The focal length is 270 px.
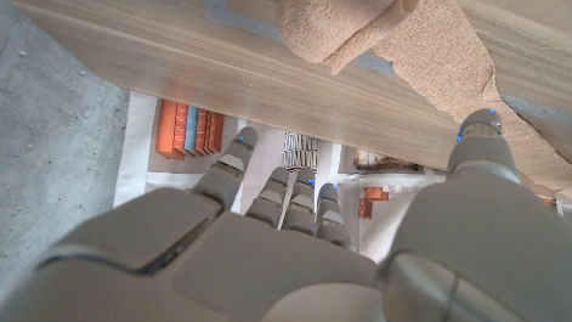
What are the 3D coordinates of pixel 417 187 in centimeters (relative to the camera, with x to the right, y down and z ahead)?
(25.6, 4.8, 49.1)

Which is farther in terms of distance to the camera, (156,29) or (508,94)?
(156,29)

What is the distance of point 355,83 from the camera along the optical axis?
290 mm

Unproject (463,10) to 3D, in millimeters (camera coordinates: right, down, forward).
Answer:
(121, -95, 171)

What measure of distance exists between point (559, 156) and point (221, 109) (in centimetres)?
50.0

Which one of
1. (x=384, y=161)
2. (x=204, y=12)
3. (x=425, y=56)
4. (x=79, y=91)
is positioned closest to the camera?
(x=425, y=56)

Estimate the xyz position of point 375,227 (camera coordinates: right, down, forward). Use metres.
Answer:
(0.169, 0.115, 0.481)

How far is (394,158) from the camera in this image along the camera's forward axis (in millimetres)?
497

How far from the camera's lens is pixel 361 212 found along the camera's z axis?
1.601 feet

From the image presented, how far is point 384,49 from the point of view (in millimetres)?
225

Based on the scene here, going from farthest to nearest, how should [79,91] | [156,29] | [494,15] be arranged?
[79,91], [156,29], [494,15]

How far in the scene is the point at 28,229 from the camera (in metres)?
0.411

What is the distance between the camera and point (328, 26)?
0.152 meters

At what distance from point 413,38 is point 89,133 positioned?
0.495m

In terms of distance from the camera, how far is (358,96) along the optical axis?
12.44 inches

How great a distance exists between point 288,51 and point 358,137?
22.0 centimetres

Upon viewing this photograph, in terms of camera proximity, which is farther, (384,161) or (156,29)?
(384,161)

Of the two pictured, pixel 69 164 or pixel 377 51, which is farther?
pixel 69 164

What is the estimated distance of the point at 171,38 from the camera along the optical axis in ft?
0.996

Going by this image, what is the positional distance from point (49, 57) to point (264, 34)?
0.965 feet

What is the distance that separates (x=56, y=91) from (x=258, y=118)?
0.258 meters

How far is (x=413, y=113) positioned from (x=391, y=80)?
0.074 m

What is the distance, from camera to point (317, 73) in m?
0.292
